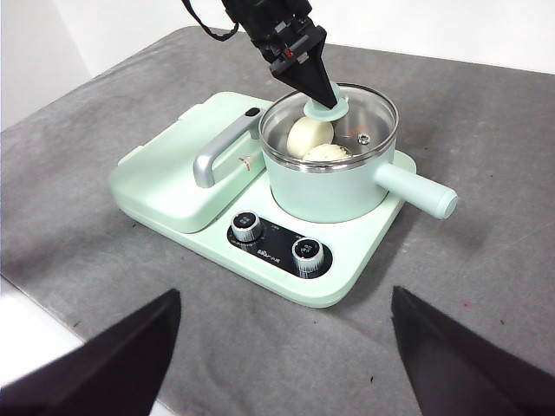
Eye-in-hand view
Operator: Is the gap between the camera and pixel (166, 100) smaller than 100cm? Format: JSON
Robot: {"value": true}
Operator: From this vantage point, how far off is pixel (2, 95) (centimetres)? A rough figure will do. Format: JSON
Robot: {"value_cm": 136}
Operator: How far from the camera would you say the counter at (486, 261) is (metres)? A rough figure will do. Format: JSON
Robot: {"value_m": 0.46}
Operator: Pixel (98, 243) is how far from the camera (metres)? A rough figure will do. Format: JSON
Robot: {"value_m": 0.56}
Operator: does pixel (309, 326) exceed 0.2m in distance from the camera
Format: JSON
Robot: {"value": true}
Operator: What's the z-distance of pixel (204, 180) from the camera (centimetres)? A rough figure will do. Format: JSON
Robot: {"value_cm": 47}
